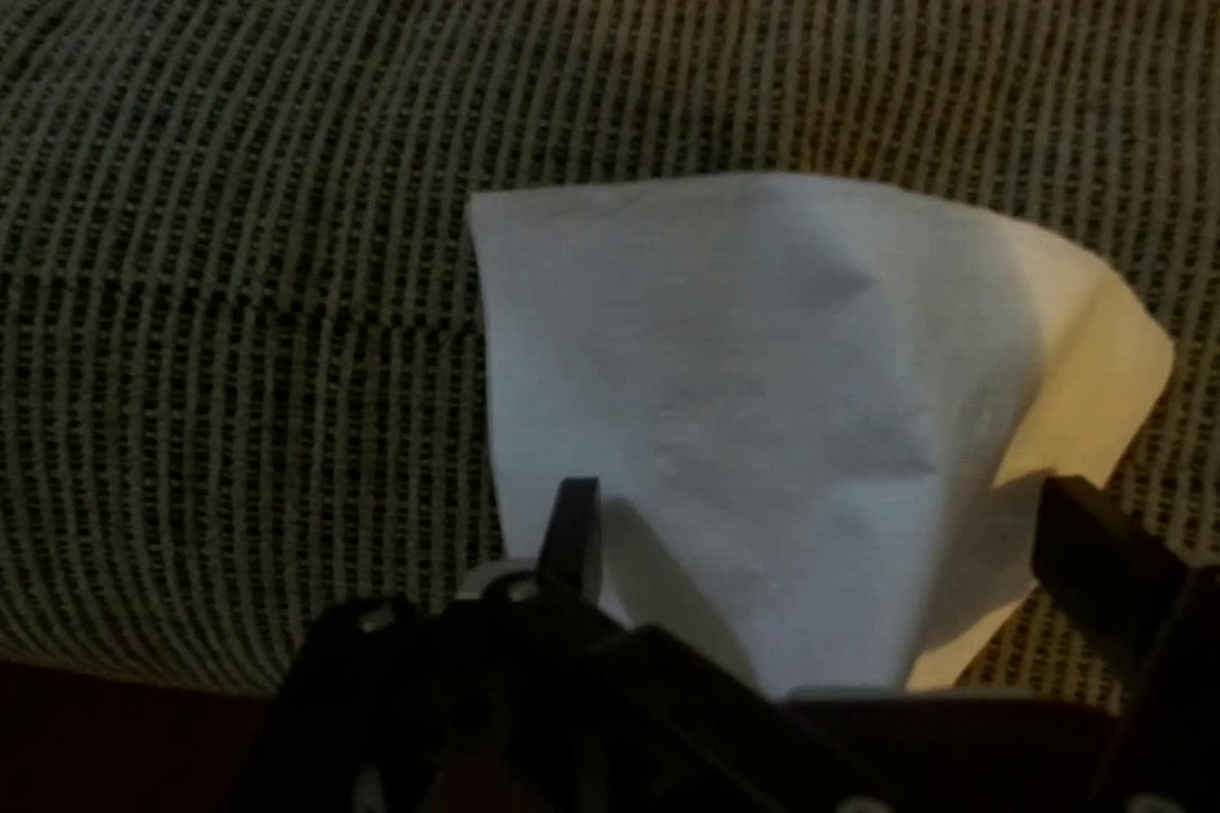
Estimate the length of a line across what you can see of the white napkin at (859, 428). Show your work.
Actual span ≈ 13.3 cm
Opposite edges: (490, 448), (1145, 414)
Apparent span = sqrt((1145 - 490)^2 + (448 - 414)^2) = 656 px
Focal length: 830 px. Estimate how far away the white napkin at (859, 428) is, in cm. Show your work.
Distance from the camera = focal length * actual span / apparent span = 830 * 13.3 / 656 = 16.8 cm
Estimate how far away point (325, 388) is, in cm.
16.9
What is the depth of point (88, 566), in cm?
17.8
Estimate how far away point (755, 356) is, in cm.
15.8
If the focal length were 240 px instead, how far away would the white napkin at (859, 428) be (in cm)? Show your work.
Distance from the camera = focal length * actual span / apparent span = 240 * 13.3 / 656 = 4.9 cm
